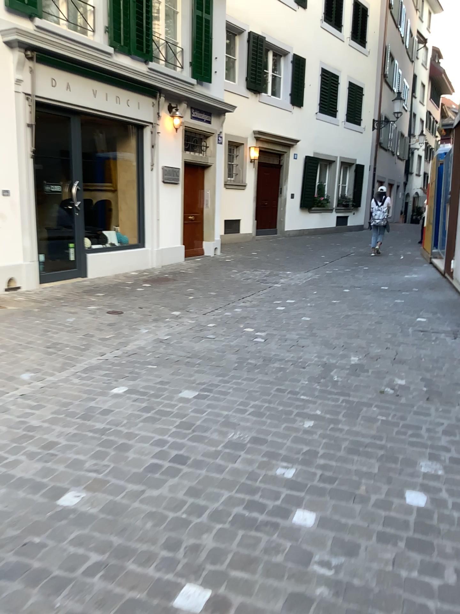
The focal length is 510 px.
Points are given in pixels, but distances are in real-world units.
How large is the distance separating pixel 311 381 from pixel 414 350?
1254 millimetres

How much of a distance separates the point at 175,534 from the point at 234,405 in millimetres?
1286

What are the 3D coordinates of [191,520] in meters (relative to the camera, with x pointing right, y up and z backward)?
(-0.15, -0.90, -2.08)

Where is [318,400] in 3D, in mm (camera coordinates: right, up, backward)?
(581, -650, -3307)

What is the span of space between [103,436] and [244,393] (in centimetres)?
102

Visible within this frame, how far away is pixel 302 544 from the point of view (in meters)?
1.93

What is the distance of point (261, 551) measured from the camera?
189 centimetres

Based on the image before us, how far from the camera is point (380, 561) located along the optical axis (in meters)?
1.83

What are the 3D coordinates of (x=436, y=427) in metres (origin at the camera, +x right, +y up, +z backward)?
(1.17, -0.72, -2.89)

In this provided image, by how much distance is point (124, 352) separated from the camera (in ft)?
14.2

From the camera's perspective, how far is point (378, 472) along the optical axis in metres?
2.41

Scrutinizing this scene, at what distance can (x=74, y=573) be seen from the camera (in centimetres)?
178

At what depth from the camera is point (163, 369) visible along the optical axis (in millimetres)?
3916

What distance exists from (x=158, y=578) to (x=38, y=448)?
1207 mm

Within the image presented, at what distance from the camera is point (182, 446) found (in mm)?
2691

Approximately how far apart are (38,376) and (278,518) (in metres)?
2.30

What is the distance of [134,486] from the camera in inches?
91.3

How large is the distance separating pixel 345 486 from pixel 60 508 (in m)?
1.25
